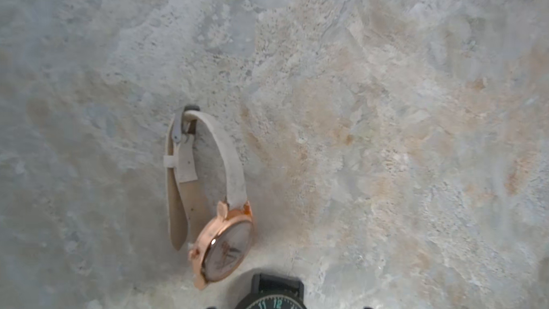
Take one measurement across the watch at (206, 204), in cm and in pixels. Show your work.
True size ≈ 6.7 cm
Edge pixels: (186, 106), (222, 278)
Size in pixels = sqrt((222 - 186)^2 + (278 - 106)^2) = 176 px
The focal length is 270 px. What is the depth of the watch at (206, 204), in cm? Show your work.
Depth = focal length * true size / size in pixels = 270 * 6.7 / 176 = 10.3 cm
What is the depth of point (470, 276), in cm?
16.4
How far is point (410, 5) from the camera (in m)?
0.151
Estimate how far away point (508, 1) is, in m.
0.169
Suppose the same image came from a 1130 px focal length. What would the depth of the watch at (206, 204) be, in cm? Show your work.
Depth = focal length * true size / size in pixels = 1130 * 6.7 / 176 = 43.0 cm
